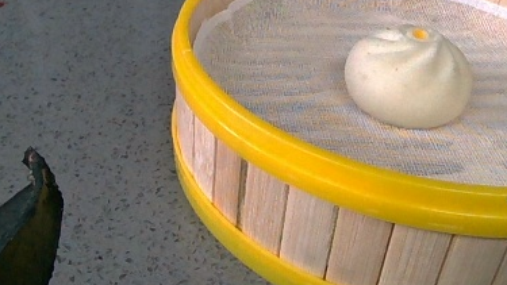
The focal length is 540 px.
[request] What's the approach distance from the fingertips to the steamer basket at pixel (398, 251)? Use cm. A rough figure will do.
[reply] about 4 cm
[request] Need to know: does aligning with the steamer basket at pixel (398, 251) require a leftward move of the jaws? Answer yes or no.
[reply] no
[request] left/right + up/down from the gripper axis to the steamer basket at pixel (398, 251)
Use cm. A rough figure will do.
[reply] right: 4 cm / down: 7 cm
